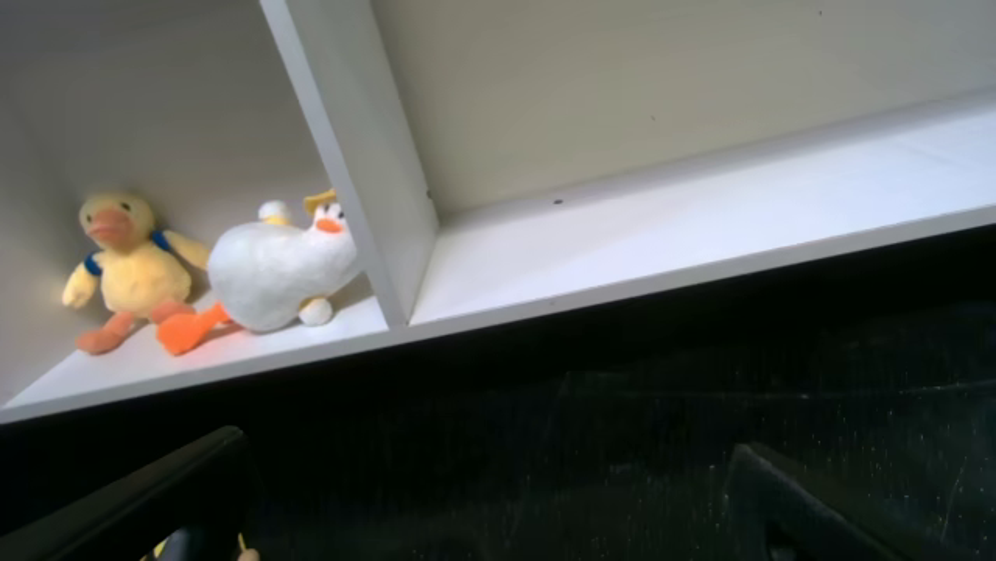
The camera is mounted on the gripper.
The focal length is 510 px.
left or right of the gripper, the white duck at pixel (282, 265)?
left

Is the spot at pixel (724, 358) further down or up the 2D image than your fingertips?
up

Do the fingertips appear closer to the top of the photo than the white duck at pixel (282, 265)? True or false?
false

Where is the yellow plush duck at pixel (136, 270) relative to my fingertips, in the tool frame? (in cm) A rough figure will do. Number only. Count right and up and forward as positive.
[-30, -11, 29]

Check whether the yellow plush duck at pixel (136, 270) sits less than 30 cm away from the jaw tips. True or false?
false

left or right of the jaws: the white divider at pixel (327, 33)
left

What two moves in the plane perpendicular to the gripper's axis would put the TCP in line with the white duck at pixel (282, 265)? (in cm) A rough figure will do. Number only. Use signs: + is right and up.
[-14, -7]

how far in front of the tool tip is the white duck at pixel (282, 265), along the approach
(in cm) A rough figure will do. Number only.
23

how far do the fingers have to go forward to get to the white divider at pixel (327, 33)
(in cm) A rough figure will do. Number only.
25

